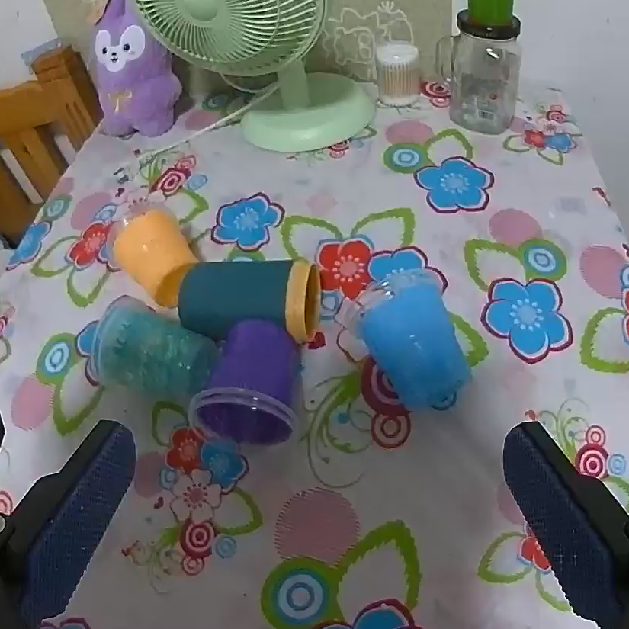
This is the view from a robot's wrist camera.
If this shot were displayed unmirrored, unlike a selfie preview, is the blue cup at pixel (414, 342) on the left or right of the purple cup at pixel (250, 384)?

Right

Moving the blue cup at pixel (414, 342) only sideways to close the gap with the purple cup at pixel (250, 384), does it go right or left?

Left

